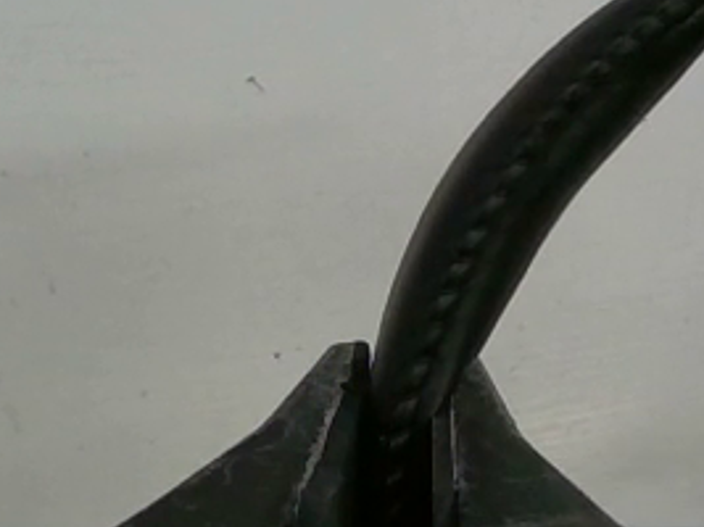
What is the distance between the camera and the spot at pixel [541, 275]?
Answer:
Roughly 20.2 in.
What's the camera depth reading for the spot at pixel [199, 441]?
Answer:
Roughly 18.2 in.
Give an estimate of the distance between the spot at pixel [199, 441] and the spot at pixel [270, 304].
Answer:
Roughly 2.8 in.
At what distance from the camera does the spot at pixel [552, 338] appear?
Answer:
Roughly 19.8 in.
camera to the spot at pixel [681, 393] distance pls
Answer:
Roughly 19.8 in.
